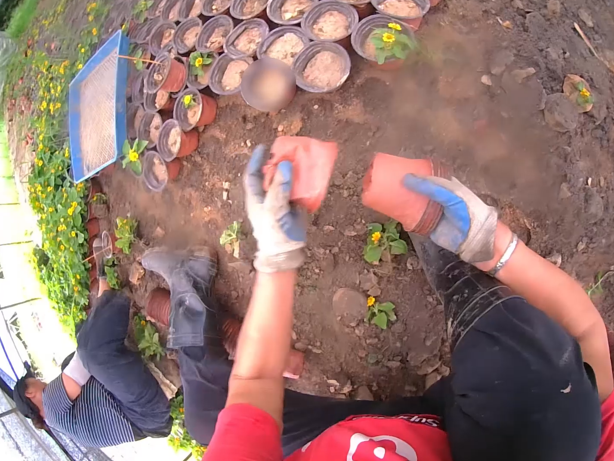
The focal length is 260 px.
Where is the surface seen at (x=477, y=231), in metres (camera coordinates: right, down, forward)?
(0.186, 0.000, 0.246)

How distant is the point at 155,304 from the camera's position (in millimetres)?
660

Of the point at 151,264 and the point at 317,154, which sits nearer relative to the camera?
the point at 317,154

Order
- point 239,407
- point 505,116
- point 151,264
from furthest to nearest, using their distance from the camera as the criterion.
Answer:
1. point 151,264
2. point 505,116
3. point 239,407

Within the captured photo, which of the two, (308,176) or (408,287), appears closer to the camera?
(308,176)

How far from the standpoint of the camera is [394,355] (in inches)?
20.71

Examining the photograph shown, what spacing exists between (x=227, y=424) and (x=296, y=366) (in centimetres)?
37.3

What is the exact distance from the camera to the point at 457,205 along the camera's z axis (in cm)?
24.7

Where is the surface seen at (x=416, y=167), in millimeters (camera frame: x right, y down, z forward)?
(130, -77, 292)

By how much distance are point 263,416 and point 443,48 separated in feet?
2.109

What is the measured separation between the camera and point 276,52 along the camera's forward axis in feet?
1.376

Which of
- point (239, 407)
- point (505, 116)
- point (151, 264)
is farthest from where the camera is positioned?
point (151, 264)

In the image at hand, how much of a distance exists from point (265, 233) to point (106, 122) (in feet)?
2.378

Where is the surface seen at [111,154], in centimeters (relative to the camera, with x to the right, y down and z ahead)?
(-60.7, -23.8, 62.8)

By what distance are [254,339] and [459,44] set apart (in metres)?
0.604

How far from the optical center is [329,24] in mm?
379

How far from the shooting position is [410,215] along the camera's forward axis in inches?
11.99

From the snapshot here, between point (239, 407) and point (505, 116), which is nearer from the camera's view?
point (239, 407)

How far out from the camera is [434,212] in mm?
284

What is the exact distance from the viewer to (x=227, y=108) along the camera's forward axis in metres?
0.546

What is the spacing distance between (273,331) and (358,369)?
0.382 m

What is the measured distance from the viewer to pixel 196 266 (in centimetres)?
59.6

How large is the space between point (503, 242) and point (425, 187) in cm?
11.2
